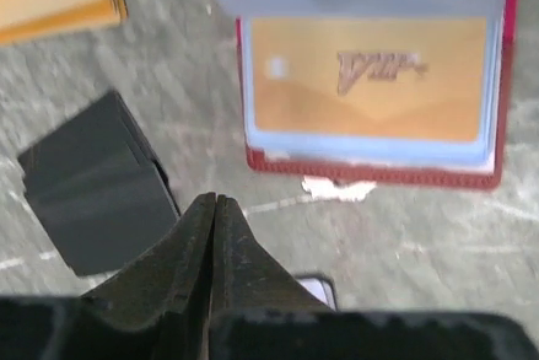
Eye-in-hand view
Q: distance from camera to the orange-gold card at (x=357, y=76)? No need to be exact. Use a full sentence.
A: The camera is separated from the orange-gold card at (x=357, y=76) by 203 millimetres.
Q: Before I do anything, I need to know how wide the orange-gold card at (x=357, y=76) is. No need to be exact. Use a full sentence.
A: The real width of the orange-gold card at (x=357, y=76) is roughly 45 millimetres.
Q: How long is the orange-gold card at (x=357, y=76) in reality? No need to be exact. Use a full sentence.
A: Based on the photo, the length of the orange-gold card at (x=357, y=76) is estimated at 88 millimetres.
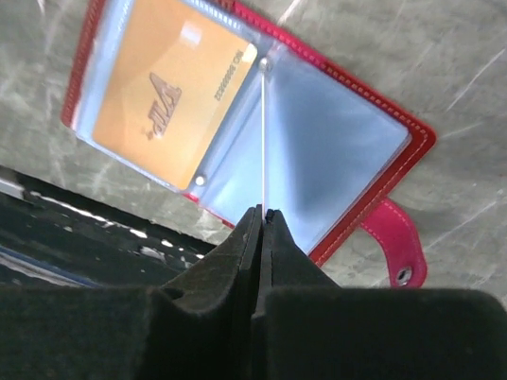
Q: distance from camera to the gold card? No need to be exact. Use a full sentence.
A: The camera is separated from the gold card by 175 millimetres.
Q: Before I do anything, I need to know how wide the gold card is. No need to be exact. Use a full sentence.
A: The real width of the gold card is roughly 53 millimetres.
